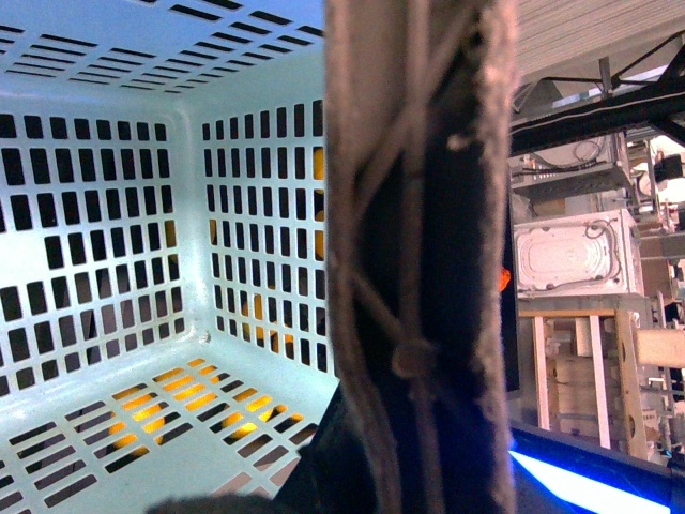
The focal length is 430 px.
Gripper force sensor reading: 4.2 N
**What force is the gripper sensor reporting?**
4.2 N

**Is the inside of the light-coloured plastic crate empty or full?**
It looks empty.

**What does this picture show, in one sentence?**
It shows a close view into a pale slotted plastic crate, with a blurry gripper part in front and a cluttered work area on the right.

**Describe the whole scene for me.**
A pale plastic crate with slotted sides fills the left of the view, and yellow shapes show through its slots. A dark, blurry gripper part with a lighter ribbed frame stands in front of it. On the right is a cluttered workspace with a white tray, wooden pieces and a bright blue-white light strip near the bottom.

**Kindly provide the distance between pixel <153, 464> and pixel <46, 201>. Give it in centimetres. Roughly is fine. Number only.**
18

